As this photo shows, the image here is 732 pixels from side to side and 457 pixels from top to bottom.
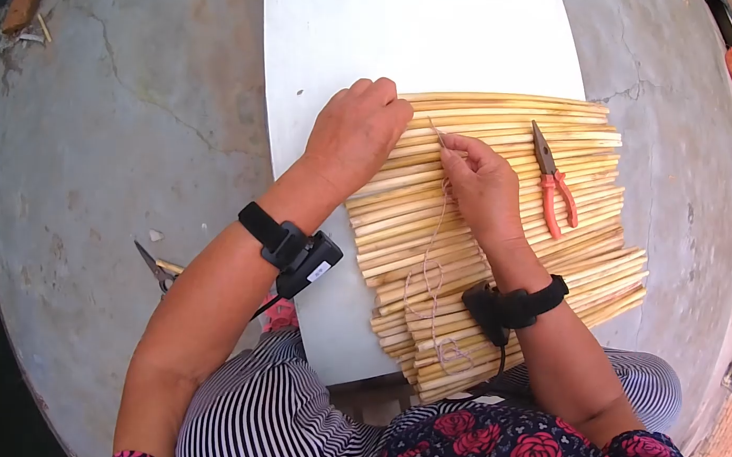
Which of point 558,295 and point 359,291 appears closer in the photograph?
point 558,295

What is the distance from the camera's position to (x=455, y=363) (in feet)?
1.056

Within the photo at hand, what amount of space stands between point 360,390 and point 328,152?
48.6cm

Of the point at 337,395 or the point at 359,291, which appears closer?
the point at 359,291

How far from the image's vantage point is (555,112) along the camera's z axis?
0.367 m

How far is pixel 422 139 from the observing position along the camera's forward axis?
34.1cm

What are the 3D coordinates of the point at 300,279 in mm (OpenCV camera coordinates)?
(-61, 47, 296)

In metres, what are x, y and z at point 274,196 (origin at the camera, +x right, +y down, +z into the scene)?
(-0.075, -0.027, 0.260)

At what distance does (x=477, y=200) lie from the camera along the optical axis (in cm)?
28.1

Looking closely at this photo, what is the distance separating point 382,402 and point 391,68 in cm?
58.1

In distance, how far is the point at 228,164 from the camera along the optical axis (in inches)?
19.40

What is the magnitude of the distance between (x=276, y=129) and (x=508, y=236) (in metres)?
0.252

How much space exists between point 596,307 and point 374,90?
1.331ft

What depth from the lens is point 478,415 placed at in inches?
10.59

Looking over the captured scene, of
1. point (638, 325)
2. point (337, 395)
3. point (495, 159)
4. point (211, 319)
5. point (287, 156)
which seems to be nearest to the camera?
point (211, 319)

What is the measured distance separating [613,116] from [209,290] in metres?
0.917

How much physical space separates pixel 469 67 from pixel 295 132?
220 mm

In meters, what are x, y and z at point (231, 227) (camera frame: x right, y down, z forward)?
(-0.112, -0.003, 0.254)

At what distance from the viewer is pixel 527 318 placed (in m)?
0.259

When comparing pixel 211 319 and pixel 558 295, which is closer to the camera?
pixel 211 319

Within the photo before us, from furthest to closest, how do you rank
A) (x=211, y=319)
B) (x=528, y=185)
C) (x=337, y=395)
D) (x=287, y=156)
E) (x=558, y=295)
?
(x=337, y=395)
(x=528, y=185)
(x=287, y=156)
(x=558, y=295)
(x=211, y=319)

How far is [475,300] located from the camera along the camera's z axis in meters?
0.315

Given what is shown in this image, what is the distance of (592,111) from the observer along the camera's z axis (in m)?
0.369
